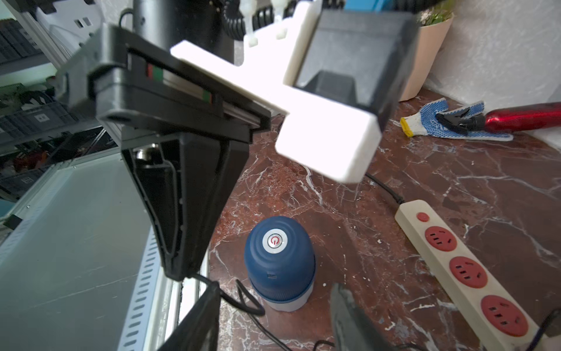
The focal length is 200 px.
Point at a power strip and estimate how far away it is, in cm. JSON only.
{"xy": [505, 329], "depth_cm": 20.8}
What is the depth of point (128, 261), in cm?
38.0
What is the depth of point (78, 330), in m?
0.308
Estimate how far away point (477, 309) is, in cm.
22.5
